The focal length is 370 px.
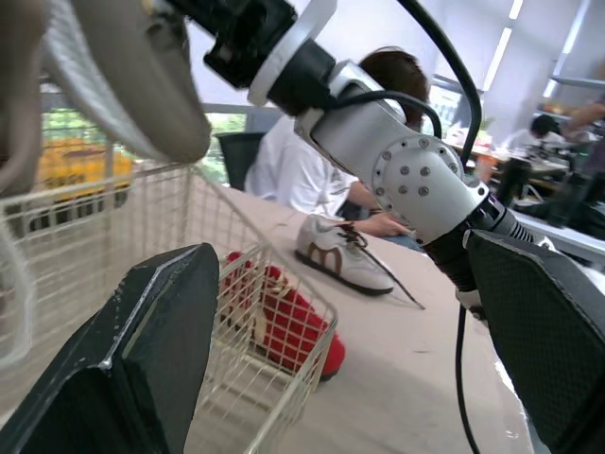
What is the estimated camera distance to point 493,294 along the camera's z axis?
3.48 inches

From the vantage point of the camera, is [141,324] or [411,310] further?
[411,310]

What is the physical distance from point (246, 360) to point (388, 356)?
0.491 feet

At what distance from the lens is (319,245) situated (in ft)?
1.74

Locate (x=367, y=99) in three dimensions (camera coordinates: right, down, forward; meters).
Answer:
(0.037, -0.079, 0.231)

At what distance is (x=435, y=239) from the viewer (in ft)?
0.78

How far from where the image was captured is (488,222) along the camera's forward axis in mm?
230

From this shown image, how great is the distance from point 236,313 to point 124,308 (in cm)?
27.8

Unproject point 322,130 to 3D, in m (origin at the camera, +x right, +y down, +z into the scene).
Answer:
(0.010, -0.063, 0.243)

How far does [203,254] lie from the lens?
0.09m

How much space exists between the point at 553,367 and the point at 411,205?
17.3 cm

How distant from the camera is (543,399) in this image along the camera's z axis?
7.0 cm

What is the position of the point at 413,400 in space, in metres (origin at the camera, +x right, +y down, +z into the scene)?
(0.096, 0.158, 0.336)

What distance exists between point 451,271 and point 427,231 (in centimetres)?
3.3

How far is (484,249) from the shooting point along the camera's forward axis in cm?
9.3

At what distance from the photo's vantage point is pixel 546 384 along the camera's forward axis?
0.07 m

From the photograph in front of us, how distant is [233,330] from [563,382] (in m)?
0.30

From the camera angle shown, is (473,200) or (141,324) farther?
(473,200)

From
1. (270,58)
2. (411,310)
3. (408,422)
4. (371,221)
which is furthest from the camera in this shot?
(371,221)

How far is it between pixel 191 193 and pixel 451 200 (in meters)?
0.19

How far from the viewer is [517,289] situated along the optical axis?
7.7cm

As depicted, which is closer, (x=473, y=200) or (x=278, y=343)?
(x=473, y=200)

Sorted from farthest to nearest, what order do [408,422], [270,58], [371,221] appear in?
1. [371,221]
2. [408,422]
3. [270,58]
